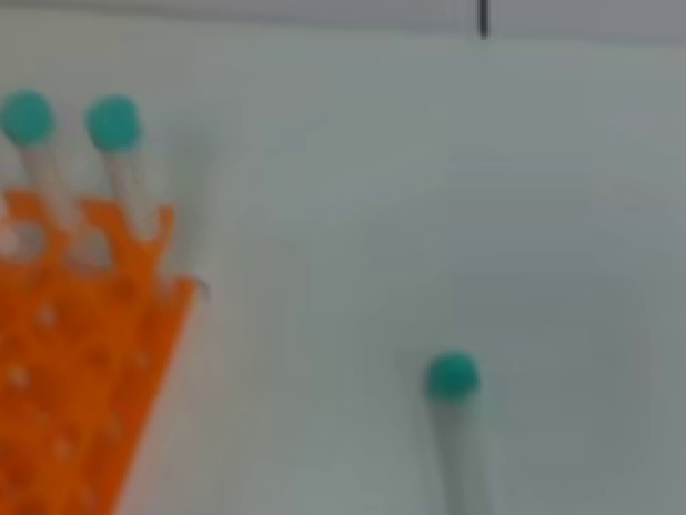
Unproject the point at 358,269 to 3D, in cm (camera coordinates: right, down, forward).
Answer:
(0.7, 0.6, 61.7)

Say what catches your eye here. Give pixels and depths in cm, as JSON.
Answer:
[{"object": "tube", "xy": [462, 469], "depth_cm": 54.4}]

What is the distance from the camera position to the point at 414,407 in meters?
0.566

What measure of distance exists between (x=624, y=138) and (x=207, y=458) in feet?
0.847

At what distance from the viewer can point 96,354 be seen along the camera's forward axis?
1.747ft

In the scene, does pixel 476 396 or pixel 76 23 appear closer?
pixel 476 396

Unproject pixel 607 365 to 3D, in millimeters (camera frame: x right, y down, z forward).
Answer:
(112, 46, 573)

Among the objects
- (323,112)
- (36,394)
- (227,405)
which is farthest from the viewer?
(323,112)

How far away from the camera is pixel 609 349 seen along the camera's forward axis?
1.896 feet

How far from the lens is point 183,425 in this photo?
1.861 ft

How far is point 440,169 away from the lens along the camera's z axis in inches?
25.76

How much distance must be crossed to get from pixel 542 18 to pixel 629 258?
0.522ft

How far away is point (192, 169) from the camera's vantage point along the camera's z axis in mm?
666

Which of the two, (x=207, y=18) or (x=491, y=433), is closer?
(x=491, y=433)

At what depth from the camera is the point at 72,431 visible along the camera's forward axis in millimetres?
499

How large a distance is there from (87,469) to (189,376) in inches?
2.87

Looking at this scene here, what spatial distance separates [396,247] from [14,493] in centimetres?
21.8

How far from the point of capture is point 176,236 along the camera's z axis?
0.637 m
